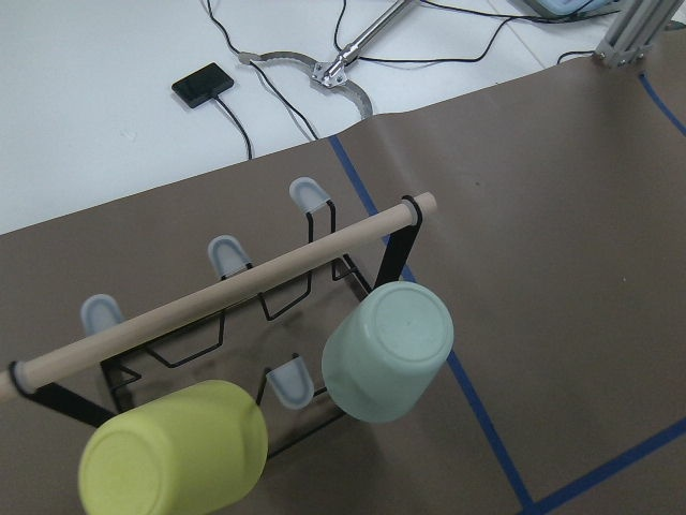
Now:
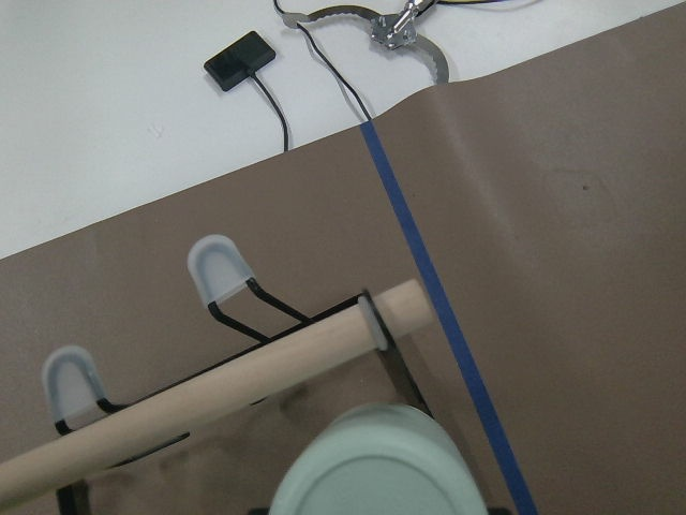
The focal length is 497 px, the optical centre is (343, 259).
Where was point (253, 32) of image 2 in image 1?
[214, 64]
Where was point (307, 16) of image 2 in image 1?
[259, 56]
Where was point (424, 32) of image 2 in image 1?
[351, 78]
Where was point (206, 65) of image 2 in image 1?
[173, 86]
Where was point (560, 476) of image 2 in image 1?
[472, 356]
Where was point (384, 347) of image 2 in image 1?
[415, 222]
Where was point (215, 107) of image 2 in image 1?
[184, 120]
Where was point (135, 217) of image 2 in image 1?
[149, 195]
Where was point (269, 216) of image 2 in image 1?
[262, 197]
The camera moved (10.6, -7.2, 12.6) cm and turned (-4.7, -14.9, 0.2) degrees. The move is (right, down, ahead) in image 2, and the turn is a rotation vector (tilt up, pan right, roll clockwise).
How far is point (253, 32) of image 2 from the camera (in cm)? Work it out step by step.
Same point in image 1: (214, 64)
Lens distortion: small
Without the rotation = (214, 64) rotated by (4.7, 14.9, -0.2) degrees = (343, 23)
Parallax in x = 343 - 253 = 90 px
Pixels from centre = 343 - 343 = 0 px
Depth = (focal length * move right - pixels from centre * move ahead) / parallax = (497 * 10.6 - 0 * 12.6) / 90 = (5268.2 - 0) / 90 = 5268.2 / 90 = 58.5 cm
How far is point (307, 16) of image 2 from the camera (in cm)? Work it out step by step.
Same point in image 1: (259, 56)
Lens distortion: small
Without the rotation = (259, 56) rotated by (4.7, 14.9, -0.2) degrees = (388, 9)
Parallax in x = 388 - 307 = 81 px
Pixels from centre = 388 - 343 = 45 px
Depth = (focal length * move right - pixels from centre * move ahead) / parallax = (497 * 10.6 - 45 * 12.6) / 81 = (5268.2 - 567) / 81 = 4701.2 / 81 = 58.0 cm
